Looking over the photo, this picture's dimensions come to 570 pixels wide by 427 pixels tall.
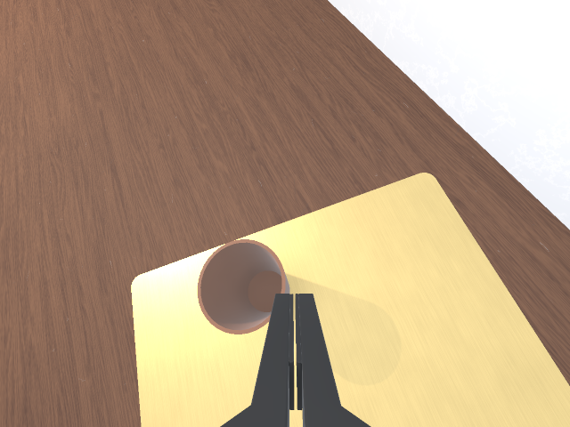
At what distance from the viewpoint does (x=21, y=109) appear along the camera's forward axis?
50.6 cm

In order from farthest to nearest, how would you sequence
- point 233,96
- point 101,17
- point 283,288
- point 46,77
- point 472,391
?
1. point 101,17
2. point 46,77
3. point 233,96
4. point 472,391
5. point 283,288

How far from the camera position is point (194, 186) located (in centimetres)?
37.3

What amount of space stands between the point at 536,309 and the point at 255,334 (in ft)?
0.958

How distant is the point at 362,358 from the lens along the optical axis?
26.2cm

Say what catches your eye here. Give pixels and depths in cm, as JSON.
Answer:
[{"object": "cup", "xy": [240, 286], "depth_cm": 28.4}]

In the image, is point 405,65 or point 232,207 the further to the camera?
point 405,65

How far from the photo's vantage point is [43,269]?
0.366 m

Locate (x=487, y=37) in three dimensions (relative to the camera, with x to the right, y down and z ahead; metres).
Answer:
(0.344, -0.299, 0.429)

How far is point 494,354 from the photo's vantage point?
0.245 meters

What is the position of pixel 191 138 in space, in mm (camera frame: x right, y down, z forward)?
(-152, -121, 407)

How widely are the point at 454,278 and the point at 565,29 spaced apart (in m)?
0.375

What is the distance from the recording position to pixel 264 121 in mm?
394

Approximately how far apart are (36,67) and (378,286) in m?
0.806

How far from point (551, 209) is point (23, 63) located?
1138 mm

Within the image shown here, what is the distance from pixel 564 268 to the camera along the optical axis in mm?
262

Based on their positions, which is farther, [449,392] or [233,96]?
[233,96]

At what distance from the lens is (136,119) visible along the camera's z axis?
0.442 meters
